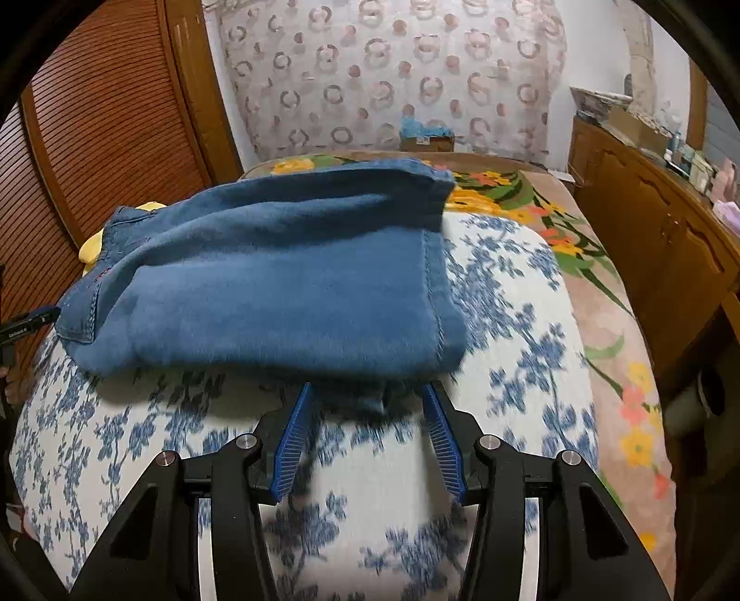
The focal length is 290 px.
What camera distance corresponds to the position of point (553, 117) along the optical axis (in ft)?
4.14

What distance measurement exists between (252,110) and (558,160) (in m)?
2.21

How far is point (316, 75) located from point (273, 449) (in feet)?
7.12

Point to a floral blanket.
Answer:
(601, 301)

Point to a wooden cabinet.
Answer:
[657, 241]

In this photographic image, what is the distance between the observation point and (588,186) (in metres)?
1.16

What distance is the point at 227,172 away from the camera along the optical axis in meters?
1.56

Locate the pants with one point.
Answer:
(278,278)

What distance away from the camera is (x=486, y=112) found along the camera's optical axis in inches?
55.80

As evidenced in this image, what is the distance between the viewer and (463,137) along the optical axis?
1.59m

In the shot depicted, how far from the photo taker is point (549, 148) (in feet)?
4.71

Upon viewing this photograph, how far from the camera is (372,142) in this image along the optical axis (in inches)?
69.43

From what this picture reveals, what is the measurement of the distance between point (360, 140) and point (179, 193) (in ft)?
4.20

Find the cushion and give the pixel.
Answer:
[370,532]

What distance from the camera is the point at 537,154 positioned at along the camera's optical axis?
58.98 inches

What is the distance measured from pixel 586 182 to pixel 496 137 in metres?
0.67

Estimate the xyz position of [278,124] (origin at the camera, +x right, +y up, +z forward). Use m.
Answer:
(-0.634, 1.440, 1.736)

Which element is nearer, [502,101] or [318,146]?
[502,101]

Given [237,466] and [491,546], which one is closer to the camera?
[491,546]

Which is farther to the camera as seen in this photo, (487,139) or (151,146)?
(487,139)

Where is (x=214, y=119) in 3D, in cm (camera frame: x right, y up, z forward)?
(-93.9, 125.3, 133.3)
